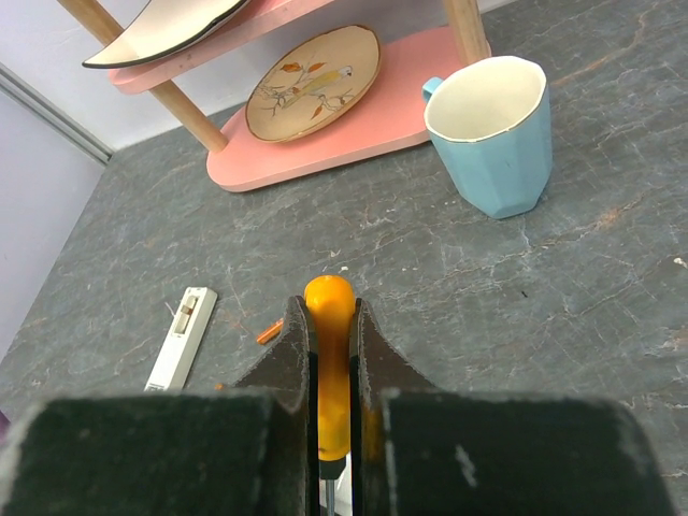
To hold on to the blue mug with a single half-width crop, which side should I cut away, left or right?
left
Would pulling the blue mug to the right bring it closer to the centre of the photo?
no
